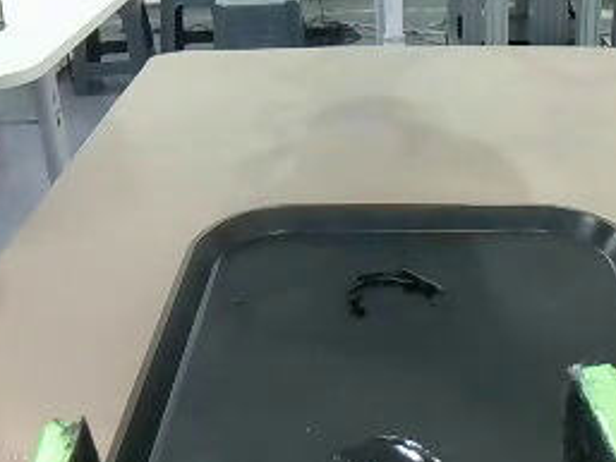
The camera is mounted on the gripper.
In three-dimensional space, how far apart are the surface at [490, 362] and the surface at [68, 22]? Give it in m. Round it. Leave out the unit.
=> 0.75
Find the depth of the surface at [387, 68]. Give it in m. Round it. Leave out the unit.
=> 0.82
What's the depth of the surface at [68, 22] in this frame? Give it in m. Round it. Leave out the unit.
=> 1.00
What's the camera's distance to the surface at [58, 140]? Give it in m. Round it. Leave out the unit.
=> 1.13
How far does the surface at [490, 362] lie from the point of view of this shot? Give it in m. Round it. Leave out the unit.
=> 0.42
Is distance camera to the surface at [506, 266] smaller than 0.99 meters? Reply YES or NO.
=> YES
